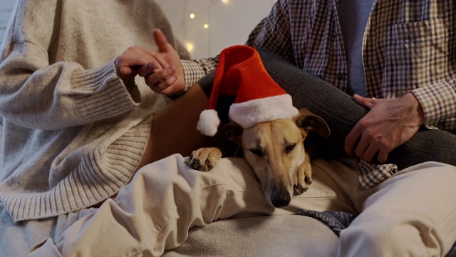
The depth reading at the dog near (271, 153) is 112 cm.
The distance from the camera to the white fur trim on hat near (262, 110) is 112 cm.
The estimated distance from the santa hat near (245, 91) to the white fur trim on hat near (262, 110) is 5 cm.
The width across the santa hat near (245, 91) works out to 17 cm.
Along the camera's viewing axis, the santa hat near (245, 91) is 112 cm out.
